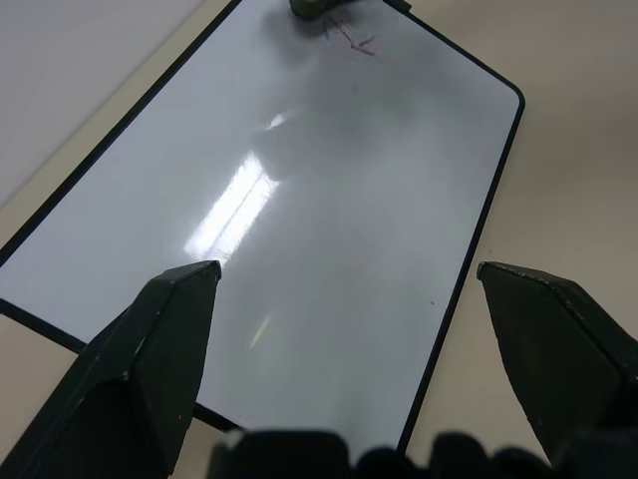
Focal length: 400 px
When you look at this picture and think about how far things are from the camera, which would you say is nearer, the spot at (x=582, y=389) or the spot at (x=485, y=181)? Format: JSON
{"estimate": "spot at (x=582, y=389)"}
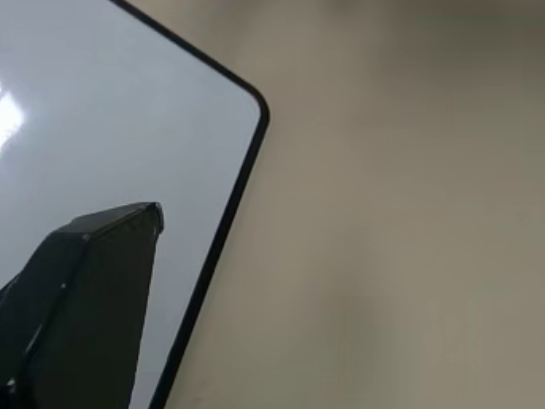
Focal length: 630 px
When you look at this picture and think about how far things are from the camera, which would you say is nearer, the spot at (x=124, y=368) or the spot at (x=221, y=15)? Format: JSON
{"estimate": "spot at (x=124, y=368)"}
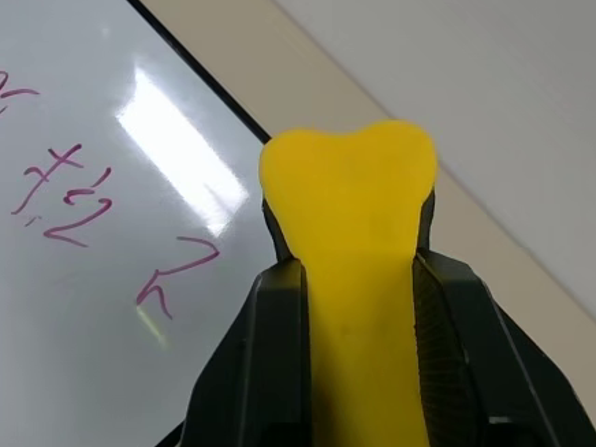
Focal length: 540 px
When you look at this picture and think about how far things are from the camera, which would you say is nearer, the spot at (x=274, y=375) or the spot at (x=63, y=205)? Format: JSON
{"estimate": "spot at (x=274, y=375)"}
